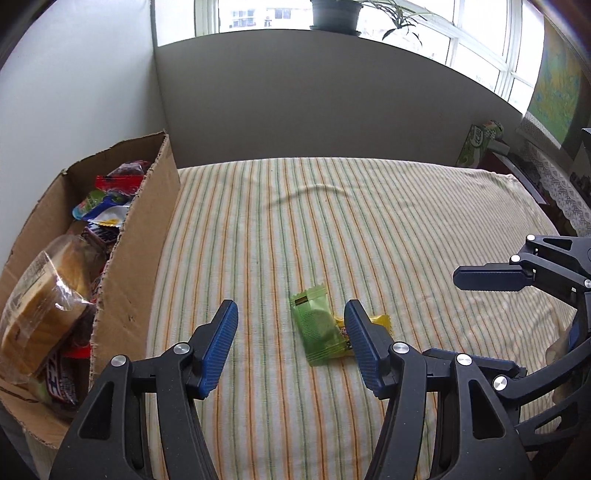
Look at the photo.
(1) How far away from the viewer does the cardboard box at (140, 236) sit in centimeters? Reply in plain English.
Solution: In this image, the depth of the cardboard box at (140, 236) is roughly 12.1 centimetres.
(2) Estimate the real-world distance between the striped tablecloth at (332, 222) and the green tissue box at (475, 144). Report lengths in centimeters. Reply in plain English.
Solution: The distance separating the striped tablecloth at (332, 222) and the green tissue box at (475, 144) is roughly 89.6 centimetres.
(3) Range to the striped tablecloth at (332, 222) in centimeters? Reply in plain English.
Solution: The distance from the camera to the striped tablecloth at (332, 222) comes out to 19.1 centimetres.
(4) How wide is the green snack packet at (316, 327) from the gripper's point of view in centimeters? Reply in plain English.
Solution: The green snack packet at (316, 327) is approximately 2.1 centimetres in width.
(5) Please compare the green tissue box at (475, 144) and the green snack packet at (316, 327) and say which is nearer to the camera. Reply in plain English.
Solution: Of the green tissue box at (475, 144) and the green snack packet at (316, 327), the lower depth value goes to the green snack packet.
